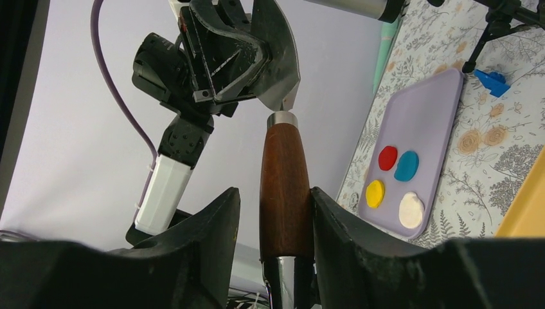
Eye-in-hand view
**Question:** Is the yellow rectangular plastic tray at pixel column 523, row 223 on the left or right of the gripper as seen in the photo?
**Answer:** Right.

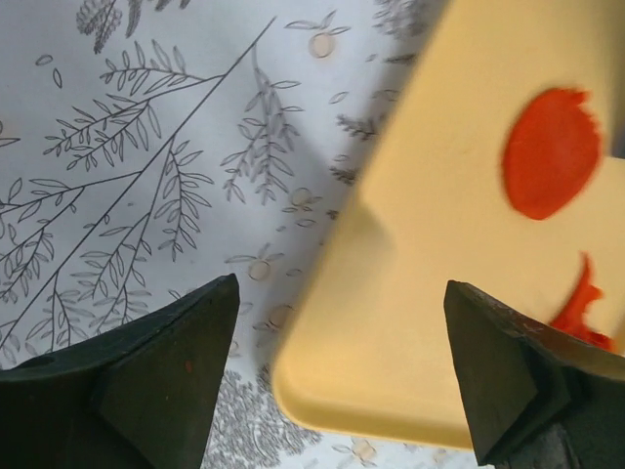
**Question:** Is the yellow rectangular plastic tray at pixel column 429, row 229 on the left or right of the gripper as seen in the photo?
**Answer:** Right.

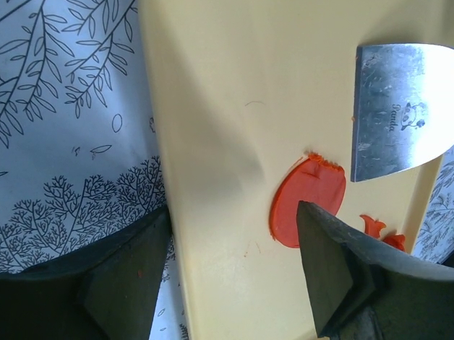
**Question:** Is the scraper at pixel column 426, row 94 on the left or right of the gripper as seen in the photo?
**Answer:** Right.

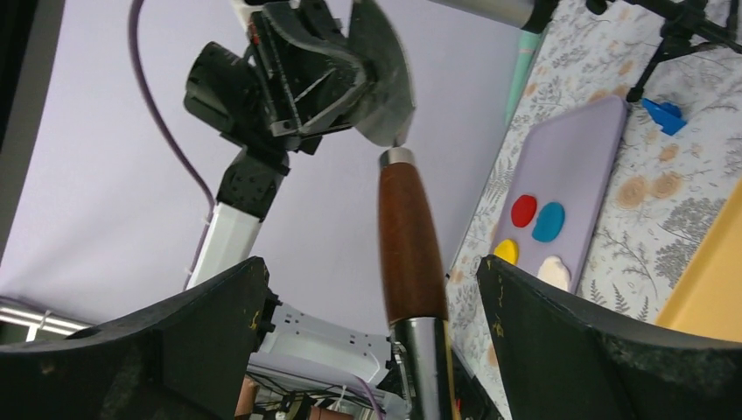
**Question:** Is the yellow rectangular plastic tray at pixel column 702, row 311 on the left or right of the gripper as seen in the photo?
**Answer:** Right.

